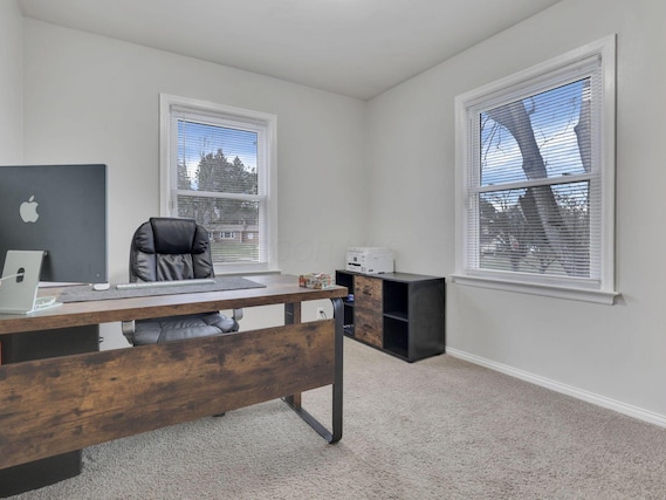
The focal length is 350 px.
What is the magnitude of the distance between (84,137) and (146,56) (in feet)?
2.83

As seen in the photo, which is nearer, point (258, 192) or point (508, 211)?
point (508, 211)

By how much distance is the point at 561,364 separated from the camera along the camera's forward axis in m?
2.48

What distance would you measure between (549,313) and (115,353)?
265 cm

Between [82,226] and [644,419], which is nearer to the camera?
[82,226]

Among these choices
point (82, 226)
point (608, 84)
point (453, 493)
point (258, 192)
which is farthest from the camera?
point (258, 192)

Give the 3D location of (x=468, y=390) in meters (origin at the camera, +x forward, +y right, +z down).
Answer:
(2.51, 0.95, 0.99)

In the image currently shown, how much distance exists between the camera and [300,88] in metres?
3.73

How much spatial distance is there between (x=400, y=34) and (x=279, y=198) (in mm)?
1789

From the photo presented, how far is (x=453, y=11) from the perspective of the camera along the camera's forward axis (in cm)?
254

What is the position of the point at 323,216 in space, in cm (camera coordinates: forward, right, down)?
(390, -11, -38)

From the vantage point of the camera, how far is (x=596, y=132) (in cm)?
230

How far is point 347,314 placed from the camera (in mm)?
3924

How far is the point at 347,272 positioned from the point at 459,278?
1.18 metres

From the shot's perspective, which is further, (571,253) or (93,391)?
(571,253)

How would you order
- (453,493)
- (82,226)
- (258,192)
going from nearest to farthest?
(82,226)
(453,493)
(258,192)

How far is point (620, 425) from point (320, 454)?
5.64 ft

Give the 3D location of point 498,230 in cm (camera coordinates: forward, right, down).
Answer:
(292, 134, -16)

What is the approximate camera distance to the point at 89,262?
4.11 ft

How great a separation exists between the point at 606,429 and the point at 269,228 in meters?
2.93

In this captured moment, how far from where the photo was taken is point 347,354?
325 centimetres

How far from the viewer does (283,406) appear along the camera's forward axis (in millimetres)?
2263

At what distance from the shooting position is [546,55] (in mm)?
2529
